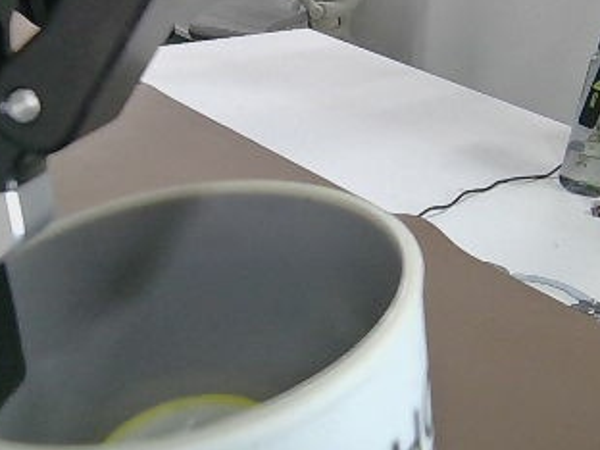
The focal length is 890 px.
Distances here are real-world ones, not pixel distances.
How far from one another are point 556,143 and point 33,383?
50.53 inches

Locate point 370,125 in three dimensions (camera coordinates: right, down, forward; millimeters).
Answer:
(106, -150, 1353)

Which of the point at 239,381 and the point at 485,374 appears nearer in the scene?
the point at 239,381

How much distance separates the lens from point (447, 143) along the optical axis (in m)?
1.329

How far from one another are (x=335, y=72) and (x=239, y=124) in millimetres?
359

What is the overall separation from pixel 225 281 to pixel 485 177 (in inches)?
41.77

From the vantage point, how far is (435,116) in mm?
1439

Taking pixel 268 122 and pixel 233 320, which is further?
pixel 268 122

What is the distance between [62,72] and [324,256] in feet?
0.264

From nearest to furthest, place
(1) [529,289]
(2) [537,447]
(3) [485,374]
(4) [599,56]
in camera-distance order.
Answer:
1. (2) [537,447]
2. (3) [485,374]
3. (1) [529,289]
4. (4) [599,56]

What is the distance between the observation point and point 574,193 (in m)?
1.221

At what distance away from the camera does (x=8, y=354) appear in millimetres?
164

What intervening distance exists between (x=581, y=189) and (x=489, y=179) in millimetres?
119

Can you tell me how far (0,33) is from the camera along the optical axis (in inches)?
5.71

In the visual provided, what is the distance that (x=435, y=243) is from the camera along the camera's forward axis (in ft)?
2.635

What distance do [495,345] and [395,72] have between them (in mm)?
1030

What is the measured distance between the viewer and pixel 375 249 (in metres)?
0.177

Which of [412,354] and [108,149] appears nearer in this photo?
[412,354]

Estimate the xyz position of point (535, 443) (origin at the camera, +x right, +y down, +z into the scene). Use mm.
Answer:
(146, 136, 580)

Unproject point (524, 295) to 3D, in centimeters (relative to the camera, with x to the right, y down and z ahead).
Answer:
(18.0, 5.6, 74.5)

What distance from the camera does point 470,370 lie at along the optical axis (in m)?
0.640

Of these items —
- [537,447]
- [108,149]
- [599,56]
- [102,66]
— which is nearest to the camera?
[102,66]

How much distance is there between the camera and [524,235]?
1086 mm
